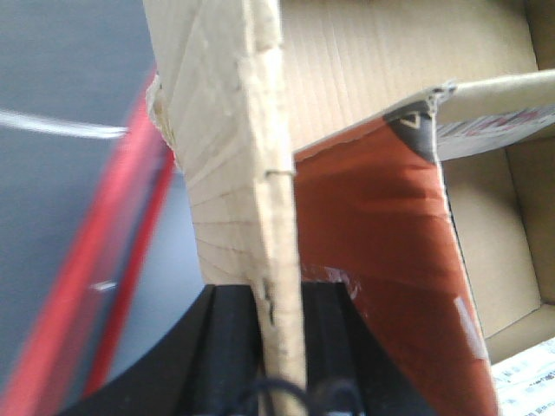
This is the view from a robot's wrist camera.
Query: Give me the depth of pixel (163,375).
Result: 7.3 cm
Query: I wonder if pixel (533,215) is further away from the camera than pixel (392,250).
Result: yes
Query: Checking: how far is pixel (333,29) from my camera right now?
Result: 29.6 cm
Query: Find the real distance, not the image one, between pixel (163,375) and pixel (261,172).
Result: 4.1 cm
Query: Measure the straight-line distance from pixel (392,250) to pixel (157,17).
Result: 12.1 cm
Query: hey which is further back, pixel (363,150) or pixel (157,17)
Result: pixel (157,17)
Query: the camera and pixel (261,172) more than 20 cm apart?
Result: no
